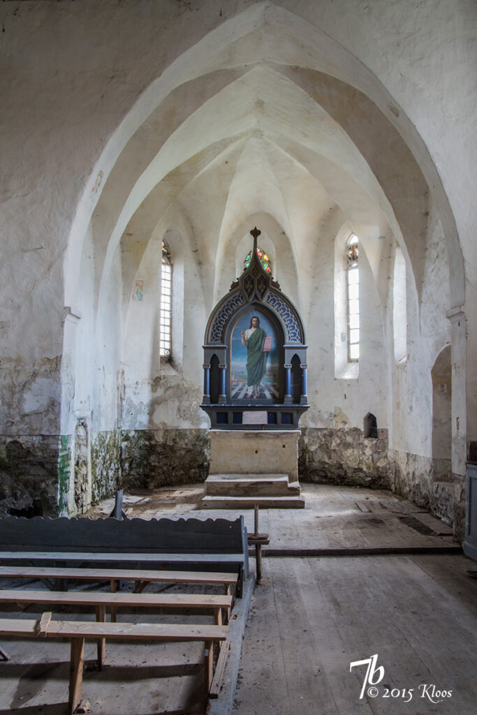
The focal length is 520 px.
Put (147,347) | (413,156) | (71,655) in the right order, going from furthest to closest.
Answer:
(147,347)
(413,156)
(71,655)

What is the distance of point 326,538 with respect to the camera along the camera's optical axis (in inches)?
248

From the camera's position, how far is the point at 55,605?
4.32 m

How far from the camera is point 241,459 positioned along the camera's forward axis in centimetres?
942

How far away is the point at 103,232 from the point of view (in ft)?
27.5

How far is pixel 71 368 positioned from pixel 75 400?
5.21ft

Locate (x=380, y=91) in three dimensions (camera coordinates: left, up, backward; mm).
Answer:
(-1752, 3283, -6406)

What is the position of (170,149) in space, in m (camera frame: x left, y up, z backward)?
(1.15, 3.48, -8.69)

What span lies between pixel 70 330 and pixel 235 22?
14.3 ft

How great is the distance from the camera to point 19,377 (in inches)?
244

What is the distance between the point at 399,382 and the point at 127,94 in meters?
6.90

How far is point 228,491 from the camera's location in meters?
8.62

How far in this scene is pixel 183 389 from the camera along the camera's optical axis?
11758 millimetres

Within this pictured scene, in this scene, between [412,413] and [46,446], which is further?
[412,413]

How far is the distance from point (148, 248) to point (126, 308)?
1619 millimetres

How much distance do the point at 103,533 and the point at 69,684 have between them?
1642 millimetres

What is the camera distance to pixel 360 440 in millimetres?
11109

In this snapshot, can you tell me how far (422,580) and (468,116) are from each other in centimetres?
529

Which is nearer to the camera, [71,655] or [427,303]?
[71,655]

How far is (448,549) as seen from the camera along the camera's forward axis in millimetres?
5852

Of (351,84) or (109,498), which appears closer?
(351,84)

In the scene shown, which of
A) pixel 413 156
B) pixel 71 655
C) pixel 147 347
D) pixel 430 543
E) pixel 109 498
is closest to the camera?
pixel 71 655

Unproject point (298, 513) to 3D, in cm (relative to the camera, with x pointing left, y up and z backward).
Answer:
(-91, -237, -787)
